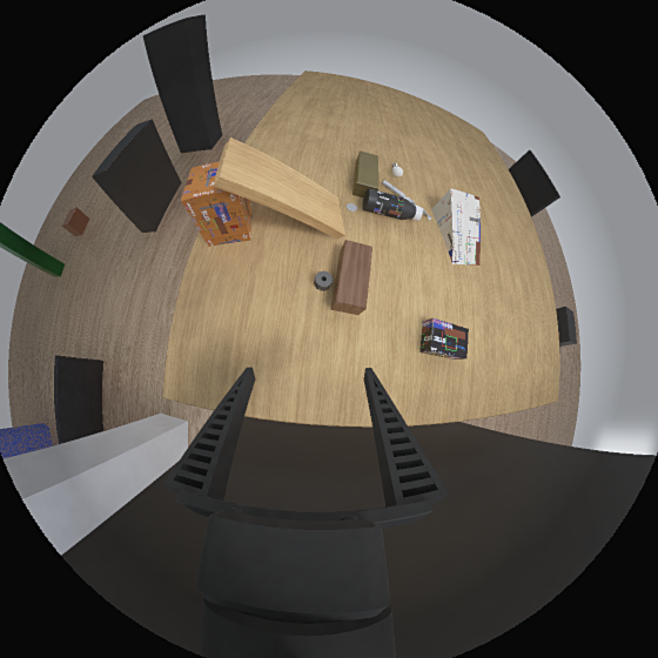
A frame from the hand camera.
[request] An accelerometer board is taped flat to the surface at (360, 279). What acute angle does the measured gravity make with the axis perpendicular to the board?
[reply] Around 0 degrees.
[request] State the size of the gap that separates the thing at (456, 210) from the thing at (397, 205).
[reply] Around 0.059 m.
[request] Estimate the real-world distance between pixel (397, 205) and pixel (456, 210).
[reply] Around 0.132 m.
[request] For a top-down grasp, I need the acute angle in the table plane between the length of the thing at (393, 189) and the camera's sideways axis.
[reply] Around 38 degrees.
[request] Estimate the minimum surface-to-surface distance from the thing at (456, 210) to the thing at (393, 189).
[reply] Around 0.015 m.
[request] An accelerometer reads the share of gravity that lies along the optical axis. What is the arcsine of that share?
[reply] Around 77 degrees.
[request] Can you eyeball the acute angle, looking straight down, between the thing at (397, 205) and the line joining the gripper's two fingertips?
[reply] Around 5 degrees.
